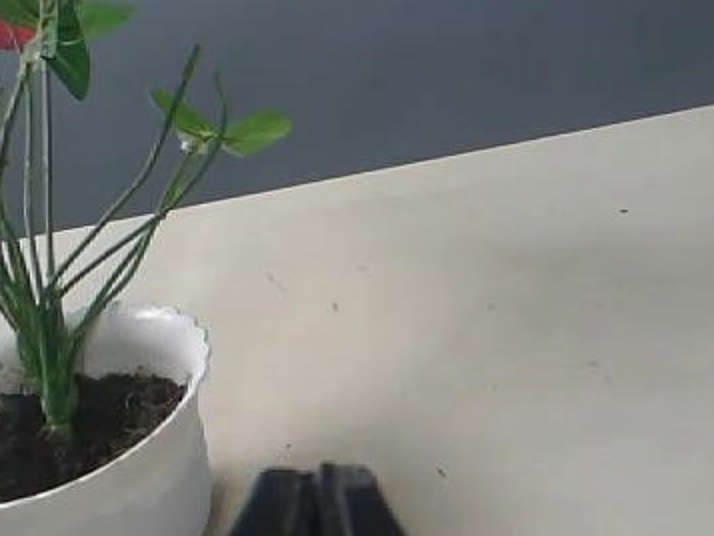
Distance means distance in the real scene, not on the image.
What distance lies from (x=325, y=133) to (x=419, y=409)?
60.4 centimetres

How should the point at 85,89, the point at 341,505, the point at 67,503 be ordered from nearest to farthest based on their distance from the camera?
the point at 341,505, the point at 67,503, the point at 85,89

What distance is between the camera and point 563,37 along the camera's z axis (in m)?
0.97

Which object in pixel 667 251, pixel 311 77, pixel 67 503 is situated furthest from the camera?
pixel 311 77

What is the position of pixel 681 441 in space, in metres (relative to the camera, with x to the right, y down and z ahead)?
(0.130, 0.069, 0.402)

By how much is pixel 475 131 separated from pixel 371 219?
416 millimetres

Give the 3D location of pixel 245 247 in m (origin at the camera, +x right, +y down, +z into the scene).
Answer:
(-0.073, -0.014, 0.640)

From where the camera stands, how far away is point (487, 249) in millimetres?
569

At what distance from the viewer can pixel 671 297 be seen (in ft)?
1.61

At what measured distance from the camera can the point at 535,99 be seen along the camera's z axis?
999 mm

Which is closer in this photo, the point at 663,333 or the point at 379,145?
the point at 663,333

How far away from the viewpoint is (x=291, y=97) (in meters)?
1.00

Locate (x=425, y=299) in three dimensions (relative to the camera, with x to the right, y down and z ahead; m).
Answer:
(0.037, 0.017, 0.537)

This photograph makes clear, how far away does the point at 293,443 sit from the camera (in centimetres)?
45.2

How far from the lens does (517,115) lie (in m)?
1.01

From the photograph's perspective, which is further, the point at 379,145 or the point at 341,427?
the point at 379,145

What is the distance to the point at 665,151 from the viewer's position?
62.5 cm

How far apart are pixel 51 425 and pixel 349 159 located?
2.201ft

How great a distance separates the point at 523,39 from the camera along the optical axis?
3.176 ft

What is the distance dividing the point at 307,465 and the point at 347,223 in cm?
23.0

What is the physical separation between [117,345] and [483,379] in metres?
0.17

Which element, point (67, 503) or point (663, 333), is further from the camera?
point (663, 333)

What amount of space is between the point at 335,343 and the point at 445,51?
53.1 centimetres
